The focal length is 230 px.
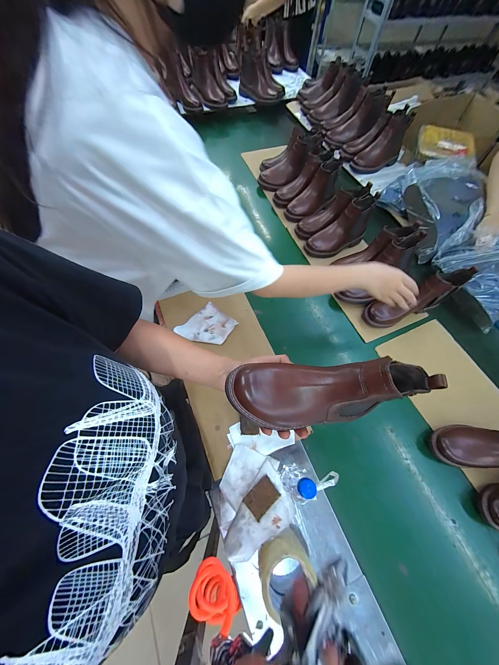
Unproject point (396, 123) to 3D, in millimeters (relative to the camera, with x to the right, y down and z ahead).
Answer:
(587, -835, 910)

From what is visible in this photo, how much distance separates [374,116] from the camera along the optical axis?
3.111 feet

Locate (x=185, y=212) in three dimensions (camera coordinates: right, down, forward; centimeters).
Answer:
(-9.3, -17.3, 32.7)

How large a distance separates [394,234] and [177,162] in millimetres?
632

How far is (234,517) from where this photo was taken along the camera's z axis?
18.18 inches

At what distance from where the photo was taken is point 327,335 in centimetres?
71.4

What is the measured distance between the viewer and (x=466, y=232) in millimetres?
708

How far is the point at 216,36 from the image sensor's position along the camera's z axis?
0.965 ft

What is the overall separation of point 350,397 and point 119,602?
291 millimetres

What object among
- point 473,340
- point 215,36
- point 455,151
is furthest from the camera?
point 455,151

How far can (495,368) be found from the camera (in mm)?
696

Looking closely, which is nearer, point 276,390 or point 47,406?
point 47,406

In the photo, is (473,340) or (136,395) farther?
(473,340)

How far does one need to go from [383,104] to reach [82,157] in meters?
1.219

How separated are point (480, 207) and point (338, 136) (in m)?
0.671

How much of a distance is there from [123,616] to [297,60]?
2.074m

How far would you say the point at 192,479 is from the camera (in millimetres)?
372

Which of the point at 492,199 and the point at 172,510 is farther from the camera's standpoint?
the point at 492,199

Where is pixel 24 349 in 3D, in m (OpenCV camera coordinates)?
(-0.169, 0.013, 0.171)

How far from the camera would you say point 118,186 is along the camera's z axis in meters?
0.320

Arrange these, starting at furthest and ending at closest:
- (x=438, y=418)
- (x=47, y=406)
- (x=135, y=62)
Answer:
(x=438, y=418), (x=135, y=62), (x=47, y=406)

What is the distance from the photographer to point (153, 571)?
0.222 m

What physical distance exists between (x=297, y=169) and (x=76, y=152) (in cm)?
82.8
